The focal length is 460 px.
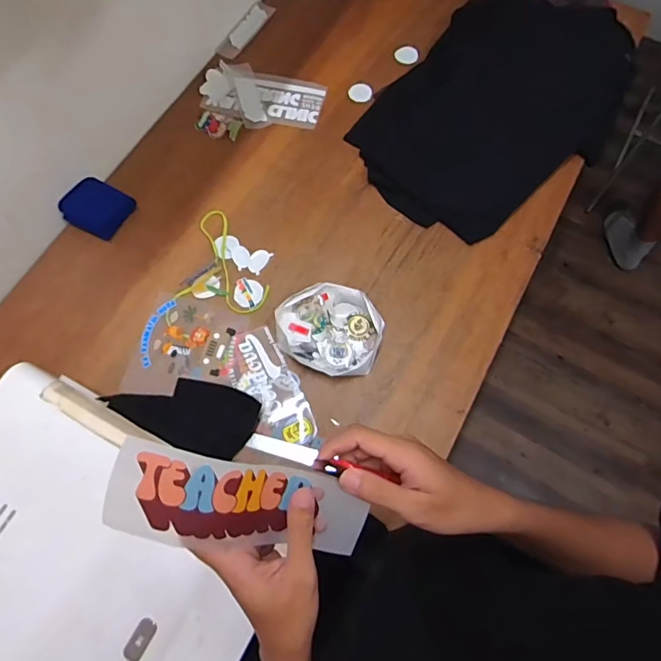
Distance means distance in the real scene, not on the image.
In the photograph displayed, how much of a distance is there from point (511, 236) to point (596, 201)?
122.6cm

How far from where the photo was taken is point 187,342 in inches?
34.57

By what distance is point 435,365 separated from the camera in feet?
2.82

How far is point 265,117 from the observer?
1068 millimetres

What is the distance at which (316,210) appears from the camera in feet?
3.17

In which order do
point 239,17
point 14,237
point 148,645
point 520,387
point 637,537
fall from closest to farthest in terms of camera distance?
point 637,537 < point 148,645 < point 14,237 < point 239,17 < point 520,387

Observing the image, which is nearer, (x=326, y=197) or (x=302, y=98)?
(x=326, y=197)

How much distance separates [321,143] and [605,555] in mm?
929

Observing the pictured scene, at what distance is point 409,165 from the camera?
0.98 metres

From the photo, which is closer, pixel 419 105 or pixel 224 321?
pixel 224 321

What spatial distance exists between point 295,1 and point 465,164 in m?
0.68

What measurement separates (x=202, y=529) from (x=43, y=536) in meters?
0.44

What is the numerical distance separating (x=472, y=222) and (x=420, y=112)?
0.28 m

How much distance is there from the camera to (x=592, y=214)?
1.84 meters

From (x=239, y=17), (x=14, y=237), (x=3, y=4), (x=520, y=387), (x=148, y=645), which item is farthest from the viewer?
(x=520, y=387)

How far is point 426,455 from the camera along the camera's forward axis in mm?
347

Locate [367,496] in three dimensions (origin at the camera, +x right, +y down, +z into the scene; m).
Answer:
(0.027, 0.121, 0.332)

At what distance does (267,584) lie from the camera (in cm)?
32.2

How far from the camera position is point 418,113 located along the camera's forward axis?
101.9 centimetres

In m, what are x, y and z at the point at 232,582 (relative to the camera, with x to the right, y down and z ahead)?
(-0.068, 0.175, 0.318)

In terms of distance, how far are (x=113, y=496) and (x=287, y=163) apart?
2.830 ft

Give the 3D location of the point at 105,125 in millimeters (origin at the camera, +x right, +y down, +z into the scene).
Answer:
(-479, -436, 970)

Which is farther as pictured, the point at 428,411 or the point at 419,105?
the point at 419,105
